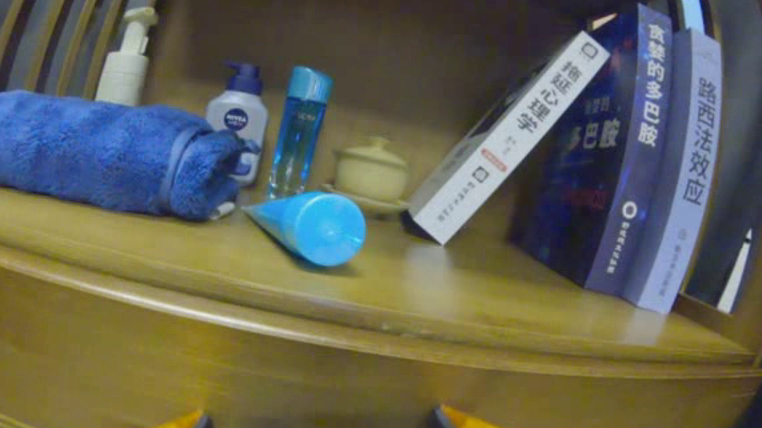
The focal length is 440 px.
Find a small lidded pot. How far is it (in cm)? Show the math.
Position in the image: (371, 168)
Opposite edges: (337, 163), (407, 174)
Size in pixels = √((407 - 337)² + (174 - 163)²) = 71 px
Real size ≈ 6.2 cm
Distance = focal length · real size / size in pixels = 440 · 6.2 / 71 = 38.4 cm
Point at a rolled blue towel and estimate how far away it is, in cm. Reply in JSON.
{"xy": [95, 151], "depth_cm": 18.7}
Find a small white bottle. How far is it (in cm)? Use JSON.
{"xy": [238, 115], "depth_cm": 38.3}
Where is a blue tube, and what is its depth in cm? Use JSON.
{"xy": [308, 224], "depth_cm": 17.3}
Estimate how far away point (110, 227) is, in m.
0.17
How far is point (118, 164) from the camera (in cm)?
18.9
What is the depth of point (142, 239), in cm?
16.8
